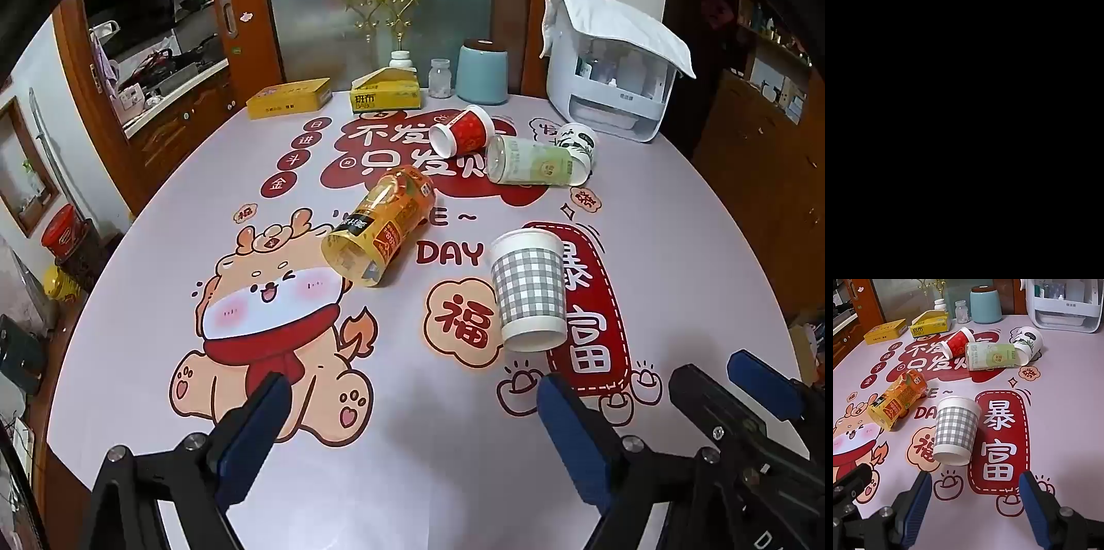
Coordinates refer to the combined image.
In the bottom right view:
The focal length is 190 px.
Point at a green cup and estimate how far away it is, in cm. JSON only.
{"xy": [993, 356], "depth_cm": 38.1}
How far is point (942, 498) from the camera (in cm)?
25.2
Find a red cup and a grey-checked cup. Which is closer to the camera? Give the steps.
Red cup: pixel (957, 343), depth ≈ 43.7 cm
Grey-checked cup: pixel (956, 427), depth ≈ 25.5 cm
Depths: 25.5 < 43.7
Answer: grey-checked cup
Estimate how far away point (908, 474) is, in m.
0.28
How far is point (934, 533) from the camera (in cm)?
22.0
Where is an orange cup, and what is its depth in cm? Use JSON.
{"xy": [897, 403], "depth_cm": 32.5}
